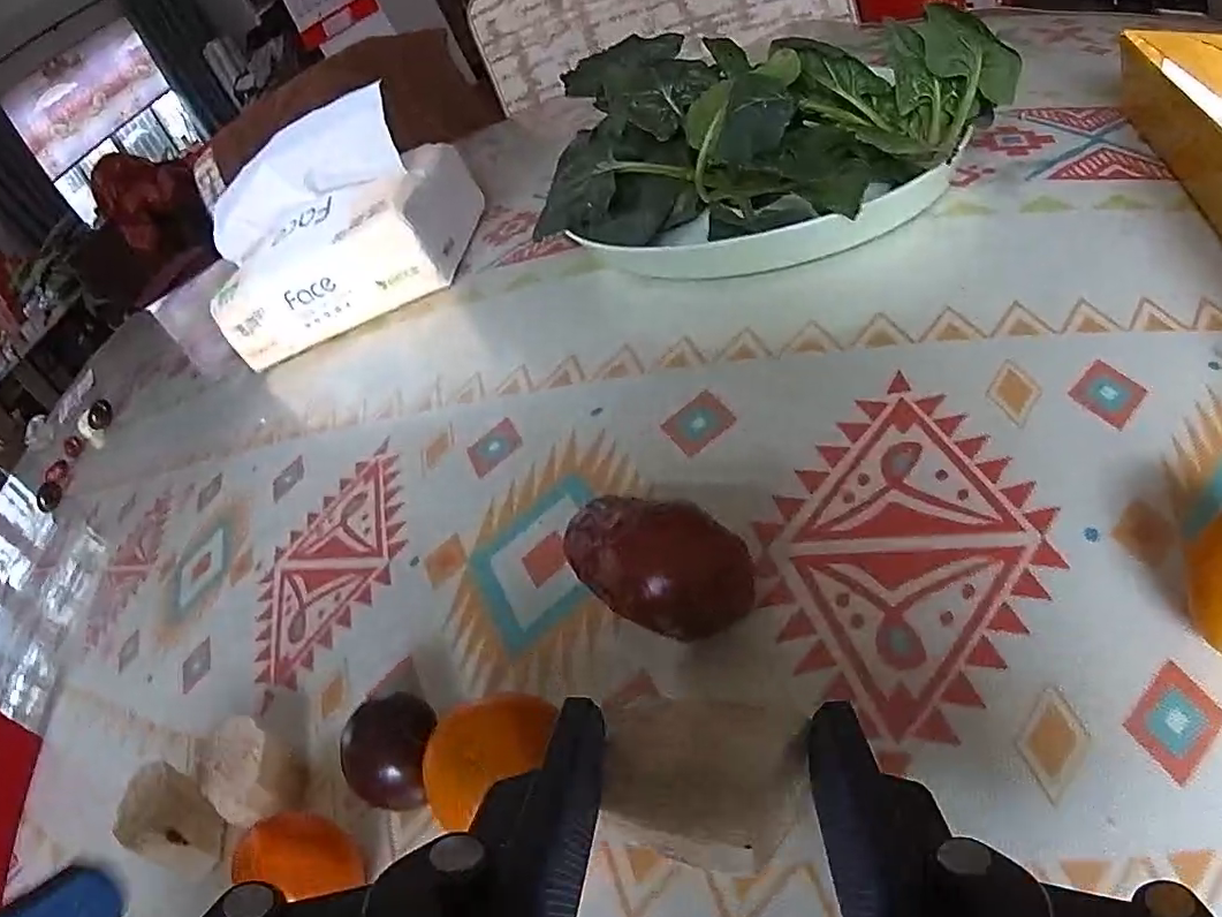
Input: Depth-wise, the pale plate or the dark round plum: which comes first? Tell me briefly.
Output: The dark round plum is closer.
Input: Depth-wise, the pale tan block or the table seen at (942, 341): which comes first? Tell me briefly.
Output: The pale tan block is closer.
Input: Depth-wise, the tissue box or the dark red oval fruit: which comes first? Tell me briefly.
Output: The dark red oval fruit is closer.
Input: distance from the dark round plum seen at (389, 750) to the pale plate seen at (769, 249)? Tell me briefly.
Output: Approximately 18.6 centimetres.
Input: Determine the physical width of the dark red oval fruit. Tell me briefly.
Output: About 2.8 centimetres across.
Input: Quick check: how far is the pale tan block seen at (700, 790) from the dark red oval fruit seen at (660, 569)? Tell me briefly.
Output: Roughly 4.9 centimetres.
